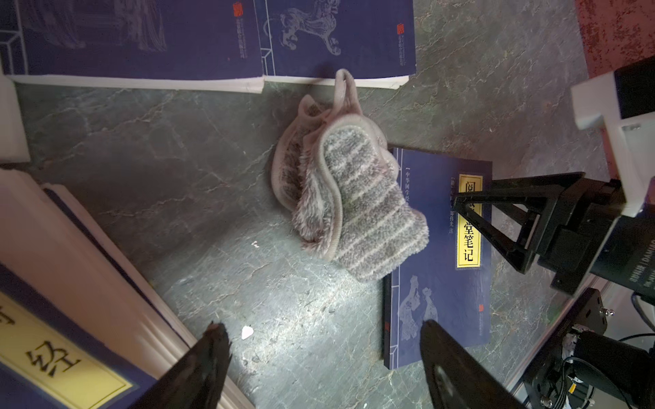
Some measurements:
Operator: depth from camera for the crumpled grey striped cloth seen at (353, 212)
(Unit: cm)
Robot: 14.6
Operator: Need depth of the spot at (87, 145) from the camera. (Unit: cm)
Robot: 13.5
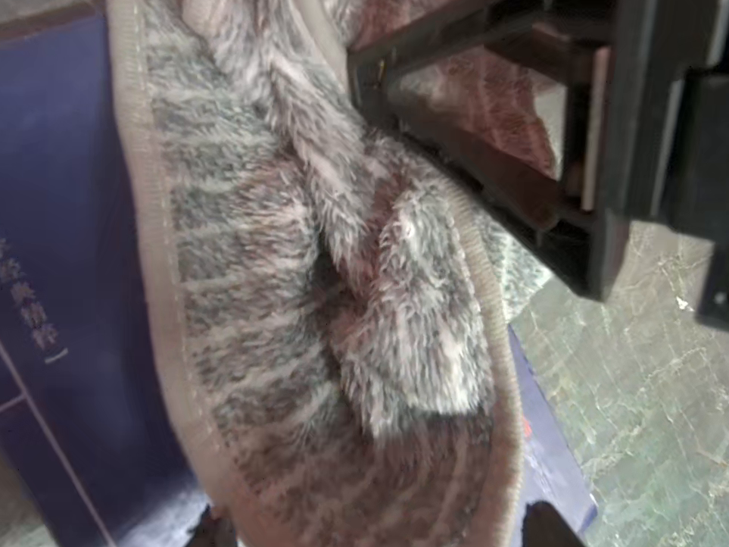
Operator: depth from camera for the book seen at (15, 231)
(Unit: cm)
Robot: 12.0
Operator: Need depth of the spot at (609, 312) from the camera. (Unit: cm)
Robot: 20.2
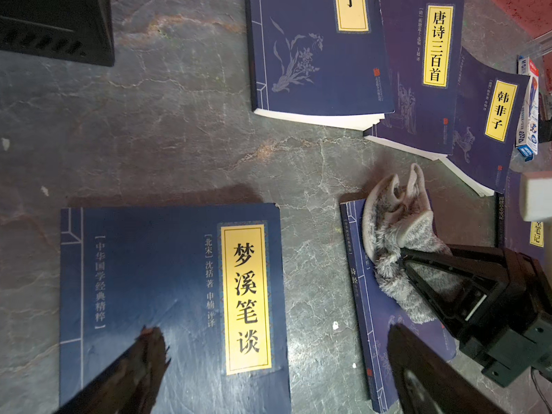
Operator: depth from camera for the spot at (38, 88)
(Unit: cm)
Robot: 13.5
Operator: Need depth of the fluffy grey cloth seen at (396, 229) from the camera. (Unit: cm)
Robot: 21.4
